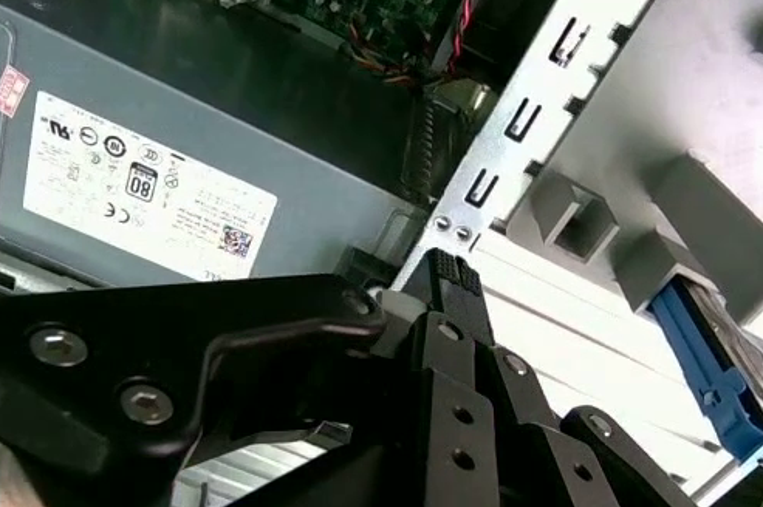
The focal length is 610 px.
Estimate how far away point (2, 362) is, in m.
0.07
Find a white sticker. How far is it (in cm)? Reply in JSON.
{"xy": [102, 180], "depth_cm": 19.8}
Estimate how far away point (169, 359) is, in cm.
8.0
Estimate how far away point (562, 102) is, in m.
0.16
